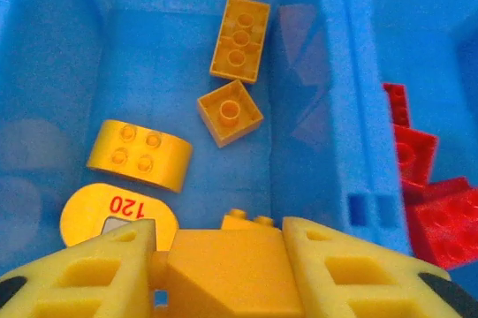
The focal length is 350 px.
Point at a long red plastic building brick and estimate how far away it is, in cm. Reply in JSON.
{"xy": [456, 229], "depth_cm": 17.5}
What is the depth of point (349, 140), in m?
0.128
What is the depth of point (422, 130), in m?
0.249
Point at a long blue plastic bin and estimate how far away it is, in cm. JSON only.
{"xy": [99, 30], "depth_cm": 24.1}
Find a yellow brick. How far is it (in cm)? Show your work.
Position in the image: (231, 114)
Edges: (216, 89), (242, 135)
Size in pixels = √((242 − 216)² + (135 − 89)²) = 53 px
Physical size ≈ 3.4 cm
Depth = focal length × physical size / size in pixels = 350 × 3.4 / 53 = 22.5 cm
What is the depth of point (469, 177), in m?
0.238
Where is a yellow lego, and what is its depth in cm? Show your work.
Position in the image: (152, 156)
Edges: (96, 141), (187, 167)
Size in pixels = √((187 − 96)² + (167 − 141)²) = 95 px
Physical size ≈ 5.9 cm
Depth = focal length × physical size / size in pixels = 350 × 5.9 / 95 = 21.7 cm
